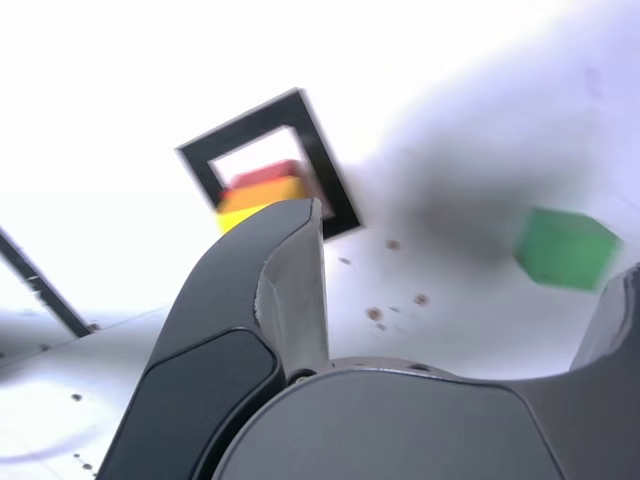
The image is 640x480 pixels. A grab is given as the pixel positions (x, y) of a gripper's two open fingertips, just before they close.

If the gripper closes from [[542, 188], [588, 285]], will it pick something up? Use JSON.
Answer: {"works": true}

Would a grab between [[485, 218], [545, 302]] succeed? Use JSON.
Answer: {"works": false, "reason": "slips"}

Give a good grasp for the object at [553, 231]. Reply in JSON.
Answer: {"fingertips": [[539, 289], [590, 191]]}

